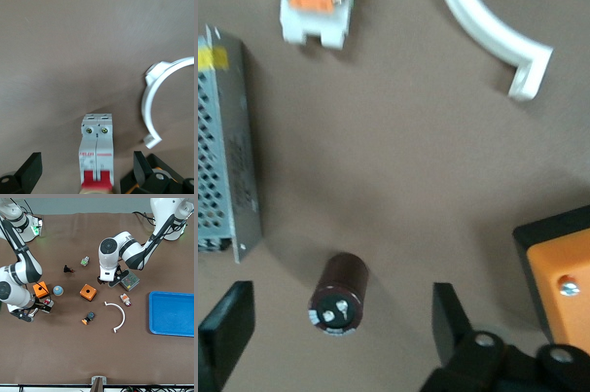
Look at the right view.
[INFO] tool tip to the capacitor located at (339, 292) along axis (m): 0.031
